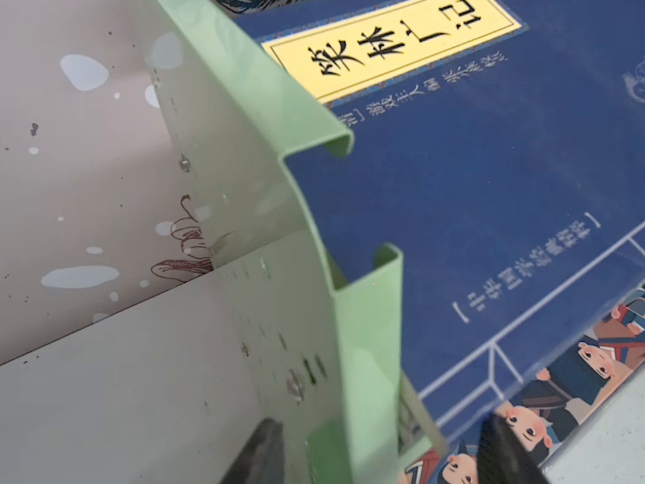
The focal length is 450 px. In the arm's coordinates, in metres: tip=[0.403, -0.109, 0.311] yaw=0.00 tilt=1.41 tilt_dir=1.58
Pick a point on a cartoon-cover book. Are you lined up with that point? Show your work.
Cartoon-cover book: pixel (598, 362)
Spot straight below the gripper: (374, 437)
Offset right in the image ≈ 0.125 m
Offset up in the image ≈ 0.105 m
Image right, in the arm's axes = (cos(yaw), sin(yaw)) = (cos(0.00), sin(0.00)) = (1.000, 0.000)
Image up, in the arm's axes = (-sin(yaw), cos(yaw)) = (0.000, 1.000)
Move = offset right × image right + offset up × image up = 0.125 × (1.000, 0.000) + 0.105 × (0.000, 1.000) = (0.125, 0.105) m
New position = tip + move = (0.403, -0.109) + (0.125, 0.105) = (0.528, -0.004) m
Length of the move = √(0.125² + 0.105²) = 0.163 m
Lined up (within 0.02 m)? 0.163 ≥ 0.02, so no
